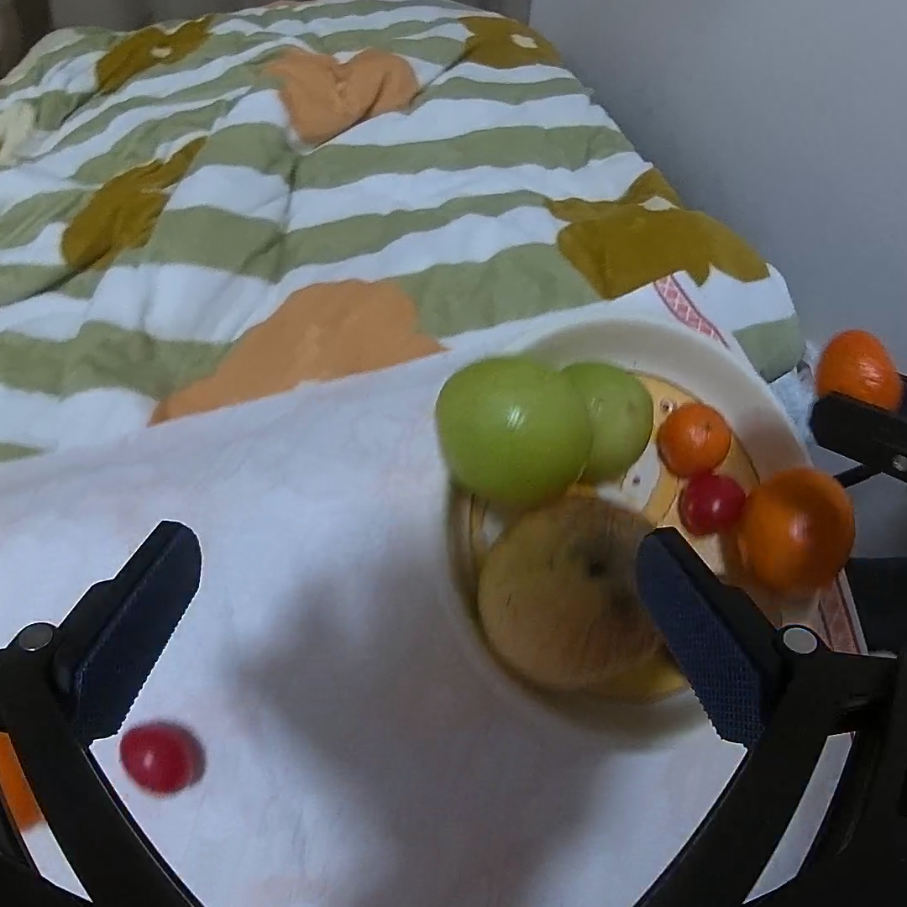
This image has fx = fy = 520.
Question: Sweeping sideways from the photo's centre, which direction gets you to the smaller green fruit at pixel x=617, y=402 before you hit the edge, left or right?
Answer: Right

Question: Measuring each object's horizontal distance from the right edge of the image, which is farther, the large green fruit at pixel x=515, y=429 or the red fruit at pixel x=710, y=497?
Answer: The large green fruit

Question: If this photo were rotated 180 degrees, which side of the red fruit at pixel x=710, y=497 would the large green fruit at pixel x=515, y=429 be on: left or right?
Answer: Right

